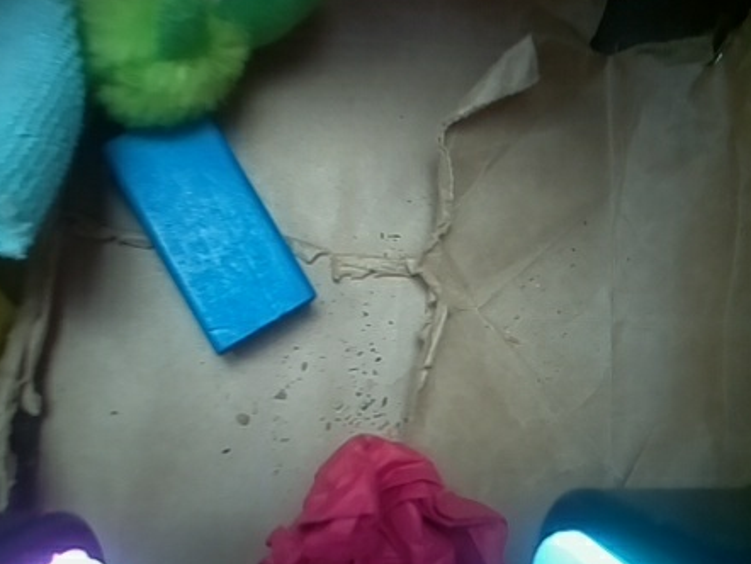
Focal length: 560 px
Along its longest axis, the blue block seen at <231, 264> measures 5.8 centimetres.
